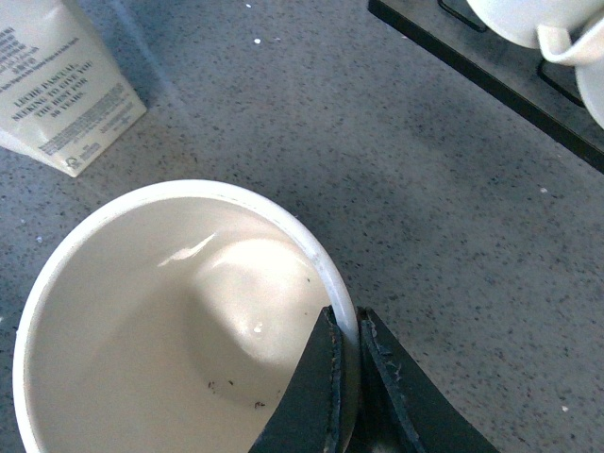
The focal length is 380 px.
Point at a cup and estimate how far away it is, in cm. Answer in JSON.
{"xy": [171, 313], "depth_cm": 15.3}
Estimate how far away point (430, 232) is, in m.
0.234
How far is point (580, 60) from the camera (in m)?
0.179
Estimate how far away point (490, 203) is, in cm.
23.7
